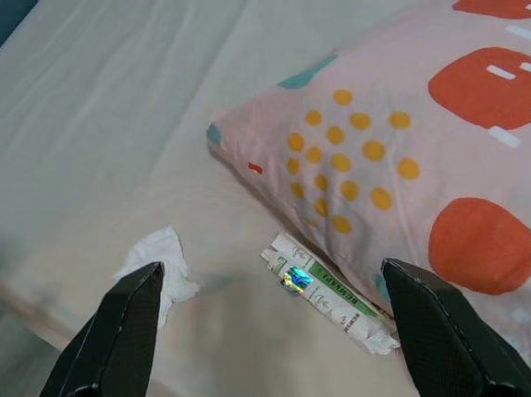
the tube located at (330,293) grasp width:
1.3 inches
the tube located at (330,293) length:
5.5 inches
